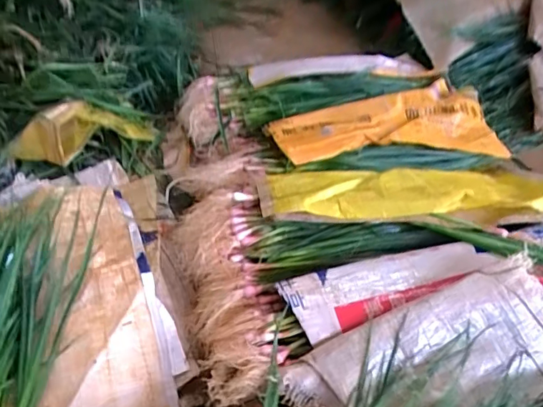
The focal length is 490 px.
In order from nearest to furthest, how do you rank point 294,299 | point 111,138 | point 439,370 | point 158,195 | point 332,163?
point 439,370 → point 294,299 → point 332,163 → point 158,195 → point 111,138

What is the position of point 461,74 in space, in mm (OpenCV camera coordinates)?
(495, -336, 1285)

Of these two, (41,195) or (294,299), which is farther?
(41,195)

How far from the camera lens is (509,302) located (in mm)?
602

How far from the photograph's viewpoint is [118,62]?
149.1 centimetres

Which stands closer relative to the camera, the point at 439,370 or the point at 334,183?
the point at 439,370

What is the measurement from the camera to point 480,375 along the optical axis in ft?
1.879

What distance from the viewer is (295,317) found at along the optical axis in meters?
0.642

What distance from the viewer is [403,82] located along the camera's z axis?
44.86 inches

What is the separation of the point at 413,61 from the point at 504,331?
3.229 ft

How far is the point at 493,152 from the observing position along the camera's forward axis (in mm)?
1042

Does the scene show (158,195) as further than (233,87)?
No

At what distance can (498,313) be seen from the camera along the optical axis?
599 mm

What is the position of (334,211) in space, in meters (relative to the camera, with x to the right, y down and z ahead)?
(0.096, 0.012, 0.759)

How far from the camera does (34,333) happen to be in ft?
2.482

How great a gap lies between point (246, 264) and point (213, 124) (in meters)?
0.484

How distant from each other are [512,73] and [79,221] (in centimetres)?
111.2

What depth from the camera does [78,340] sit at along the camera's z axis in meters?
0.723

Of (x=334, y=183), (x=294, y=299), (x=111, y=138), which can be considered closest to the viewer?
(x=294, y=299)

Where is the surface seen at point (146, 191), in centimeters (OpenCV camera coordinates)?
(-26.9, -2.5, 106.4)

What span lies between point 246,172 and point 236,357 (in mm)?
496

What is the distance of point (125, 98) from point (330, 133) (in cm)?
64.4

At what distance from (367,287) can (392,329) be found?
0.246ft
